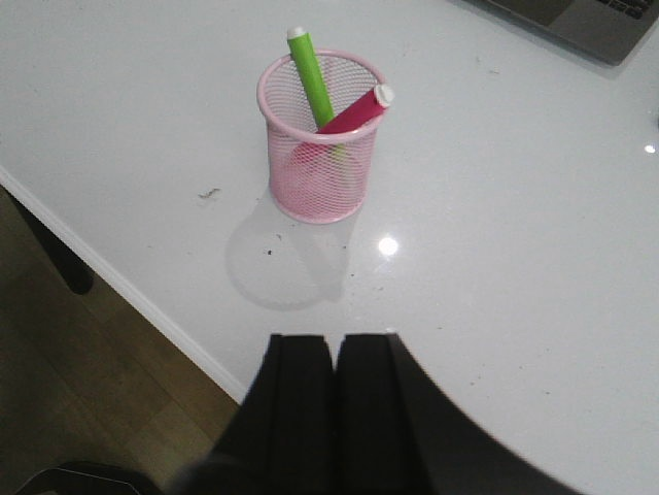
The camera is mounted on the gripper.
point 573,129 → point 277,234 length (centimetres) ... 29.6
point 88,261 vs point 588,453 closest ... point 588,453
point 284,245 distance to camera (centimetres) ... 39.3
